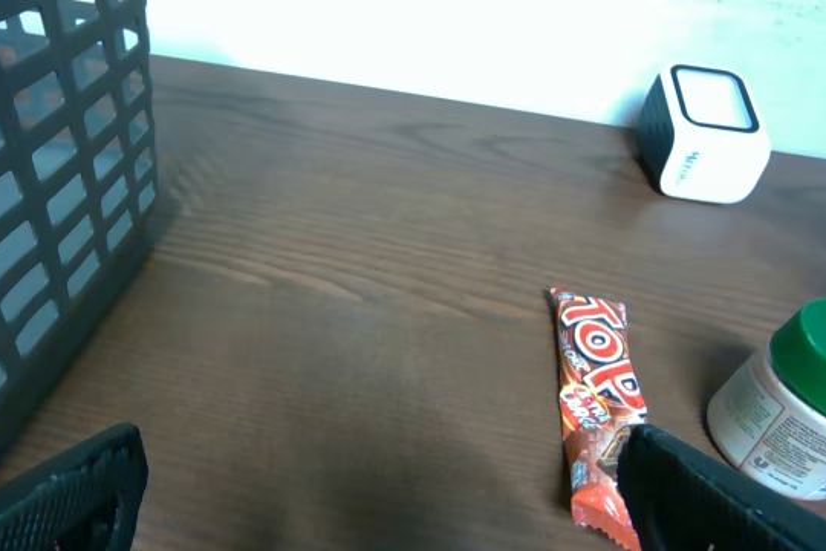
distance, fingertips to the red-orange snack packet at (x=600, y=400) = 0.214 metres
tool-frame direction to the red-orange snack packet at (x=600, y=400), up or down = down
